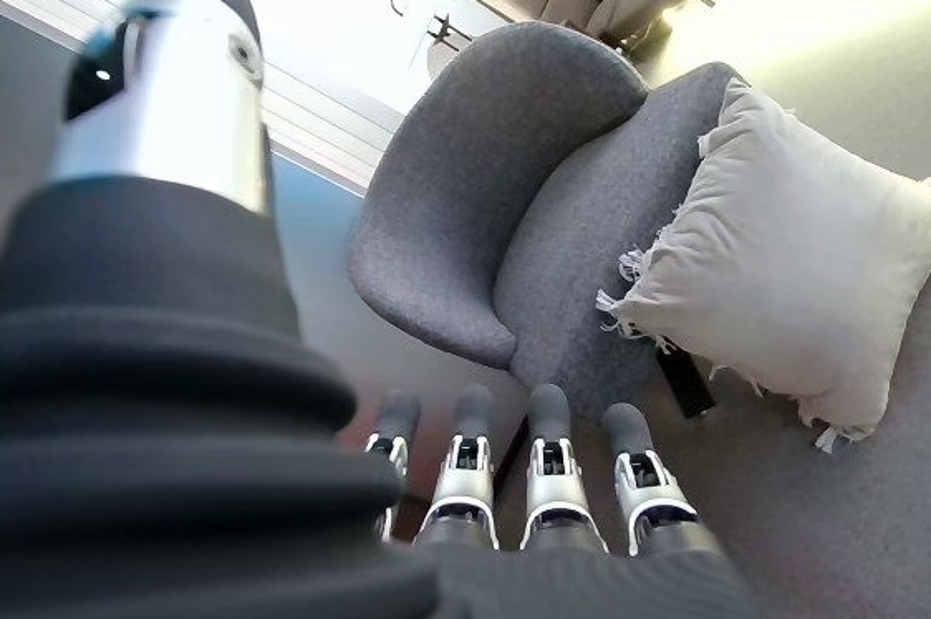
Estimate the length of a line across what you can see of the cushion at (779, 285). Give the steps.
Real span ~ 33.1 cm
Edges: (734, 368), (852, 155)
Span in pixels = sqrt((852 - 734)**2 + (368 - 155)**2) = 244 px
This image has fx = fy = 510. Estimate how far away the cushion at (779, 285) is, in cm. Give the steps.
Distance from the camera = focal length * real span / span in pixels = 510 * 33.1 / 244 = 69.2 cm
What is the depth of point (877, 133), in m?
0.950
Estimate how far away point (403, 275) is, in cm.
114.3
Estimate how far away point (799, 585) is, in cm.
72.6
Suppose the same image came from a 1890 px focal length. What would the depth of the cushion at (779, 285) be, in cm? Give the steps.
Distance from the camera = focal length * real span / span in pixels = 1890 * 33.1 / 244 = 256.4 cm
